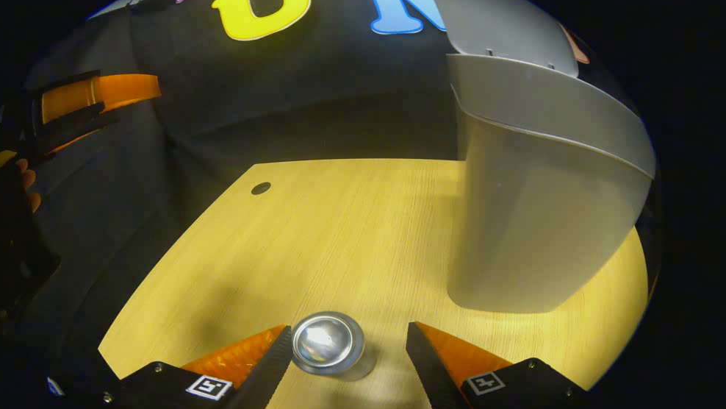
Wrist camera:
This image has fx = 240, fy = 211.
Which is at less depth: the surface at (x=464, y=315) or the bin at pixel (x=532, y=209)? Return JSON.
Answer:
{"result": "bin at pixel (x=532, y=209)"}
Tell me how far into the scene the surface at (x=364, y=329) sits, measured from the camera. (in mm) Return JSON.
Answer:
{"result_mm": 240}
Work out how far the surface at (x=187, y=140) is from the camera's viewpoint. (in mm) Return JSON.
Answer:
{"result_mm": 638}
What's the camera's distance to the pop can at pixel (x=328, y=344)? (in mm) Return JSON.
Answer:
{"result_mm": 141}
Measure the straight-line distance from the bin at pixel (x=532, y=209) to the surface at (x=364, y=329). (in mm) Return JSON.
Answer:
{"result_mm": 229}
